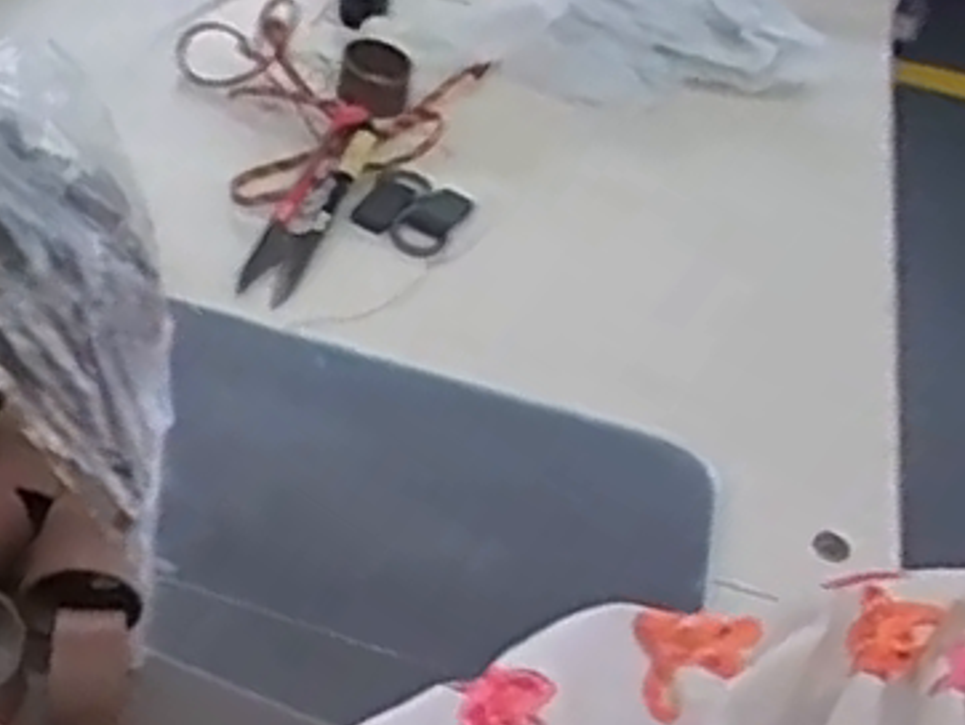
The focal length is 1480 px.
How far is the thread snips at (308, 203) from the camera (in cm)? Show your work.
Edge pixels: (372, 125), (270, 303)
Real span ~ 8.0 cm
Span in the image = sqrt((372 - 270)**2 + (303 - 125)**2) = 205 px
Distance from the camera = focal length * real span / span in the image = 1480 * 8.0 / 205 = 57.8 cm
